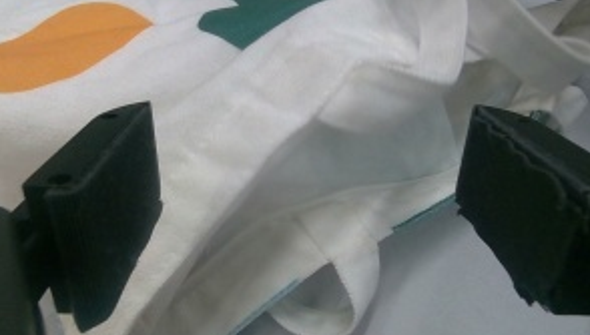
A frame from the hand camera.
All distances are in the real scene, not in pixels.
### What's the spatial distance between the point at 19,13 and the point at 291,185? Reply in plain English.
A straight line from the point at 19,13 to the point at 291,185 would be 16.9 cm long.

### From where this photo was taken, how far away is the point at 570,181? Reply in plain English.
From where the picture was taken, the point at 570,181 is about 7.5 cm away.

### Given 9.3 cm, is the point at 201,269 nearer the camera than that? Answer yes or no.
no

